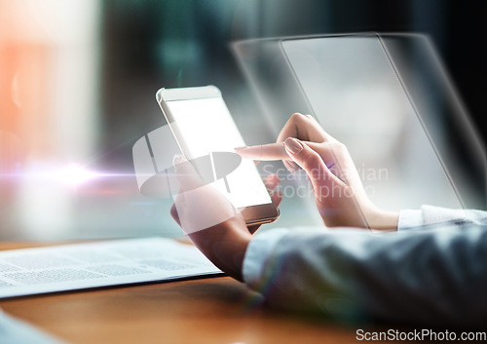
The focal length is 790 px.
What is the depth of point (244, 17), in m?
0.94
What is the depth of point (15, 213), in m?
0.86
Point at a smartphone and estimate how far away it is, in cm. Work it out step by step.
Location: (216, 135)
Endpoints: (175, 89), (269, 221)
Size in the image = √((269 − 175)² + (221 − 89)²) = 162 px
True size ≈ 13.8 cm
Distance = focal length × true size ÷ size in the image = 790 × 13.8 ÷ 162 = 67.3 cm
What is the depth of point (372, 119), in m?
0.96
